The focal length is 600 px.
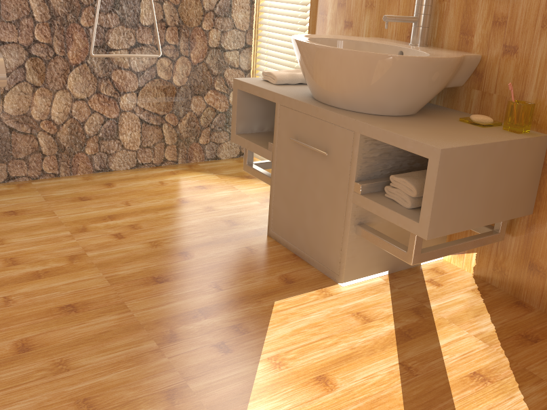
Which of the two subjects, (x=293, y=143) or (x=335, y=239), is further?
(x=293, y=143)

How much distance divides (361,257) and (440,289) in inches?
11.8

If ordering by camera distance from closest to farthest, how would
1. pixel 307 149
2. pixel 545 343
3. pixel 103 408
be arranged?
pixel 103 408 → pixel 545 343 → pixel 307 149

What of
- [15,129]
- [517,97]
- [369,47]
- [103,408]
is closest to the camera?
[103,408]

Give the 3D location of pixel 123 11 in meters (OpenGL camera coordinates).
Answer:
(-0.69, 0.89, -2.77)

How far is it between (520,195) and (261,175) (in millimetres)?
1012

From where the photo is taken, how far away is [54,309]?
70.9 inches

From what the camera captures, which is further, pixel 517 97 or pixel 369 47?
pixel 369 47

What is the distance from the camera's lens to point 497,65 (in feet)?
6.43

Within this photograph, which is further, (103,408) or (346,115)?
(346,115)

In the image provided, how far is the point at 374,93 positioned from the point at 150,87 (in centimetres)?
144

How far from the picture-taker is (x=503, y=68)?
1.94 m

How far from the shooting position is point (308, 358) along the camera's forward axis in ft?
5.37

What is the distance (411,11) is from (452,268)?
3.23 ft

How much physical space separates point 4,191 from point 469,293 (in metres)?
1.98

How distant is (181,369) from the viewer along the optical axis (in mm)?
1563

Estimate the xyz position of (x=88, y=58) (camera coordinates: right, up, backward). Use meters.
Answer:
(-0.84, 0.67, -2.75)

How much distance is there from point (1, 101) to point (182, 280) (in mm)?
1269

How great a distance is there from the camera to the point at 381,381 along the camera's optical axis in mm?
1556

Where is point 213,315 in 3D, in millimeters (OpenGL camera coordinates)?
(-179, -329, -1816)

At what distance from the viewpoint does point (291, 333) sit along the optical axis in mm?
1749

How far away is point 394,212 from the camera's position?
1762 mm

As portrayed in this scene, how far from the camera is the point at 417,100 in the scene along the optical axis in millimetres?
1919
